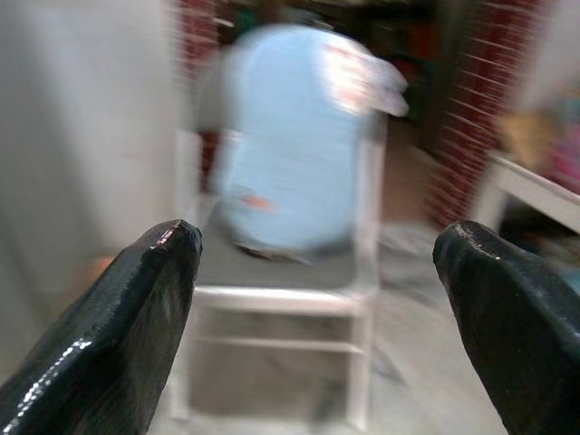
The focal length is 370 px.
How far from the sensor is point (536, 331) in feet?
0.207

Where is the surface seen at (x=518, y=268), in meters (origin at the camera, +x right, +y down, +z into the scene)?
(0.044, 0.011, 0.070)

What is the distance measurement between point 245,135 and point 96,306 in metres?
0.724

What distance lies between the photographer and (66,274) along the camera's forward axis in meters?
0.814

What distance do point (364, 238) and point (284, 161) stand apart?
250 mm

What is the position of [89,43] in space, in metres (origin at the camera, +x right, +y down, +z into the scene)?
(-0.450, -0.385, 0.838)

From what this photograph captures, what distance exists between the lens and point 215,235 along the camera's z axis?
81.5 centimetres

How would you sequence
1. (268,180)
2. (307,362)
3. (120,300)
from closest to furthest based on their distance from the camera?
(120,300)
(268,180)
(307,362)

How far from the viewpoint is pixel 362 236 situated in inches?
31.82

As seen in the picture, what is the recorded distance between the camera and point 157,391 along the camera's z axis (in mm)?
77

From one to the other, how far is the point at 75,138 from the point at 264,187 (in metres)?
0.512

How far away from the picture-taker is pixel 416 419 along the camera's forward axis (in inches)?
34.32

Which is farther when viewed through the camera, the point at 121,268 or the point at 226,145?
the point at 226,145

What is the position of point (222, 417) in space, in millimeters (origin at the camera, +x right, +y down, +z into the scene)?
(-155, 489, 878)

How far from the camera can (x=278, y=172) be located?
742 mm

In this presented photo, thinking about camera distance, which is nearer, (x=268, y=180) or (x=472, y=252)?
(x=472, y=252)

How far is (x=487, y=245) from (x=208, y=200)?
2.868 feet

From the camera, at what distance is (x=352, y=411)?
2.848ft

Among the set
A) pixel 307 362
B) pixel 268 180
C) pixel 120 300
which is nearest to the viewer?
pixel 120 300

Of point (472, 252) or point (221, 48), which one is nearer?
point (472, 252)

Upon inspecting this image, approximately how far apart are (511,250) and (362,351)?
84.5 cm

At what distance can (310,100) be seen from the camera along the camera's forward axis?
745 mm

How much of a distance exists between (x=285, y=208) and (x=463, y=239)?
2.122 feet
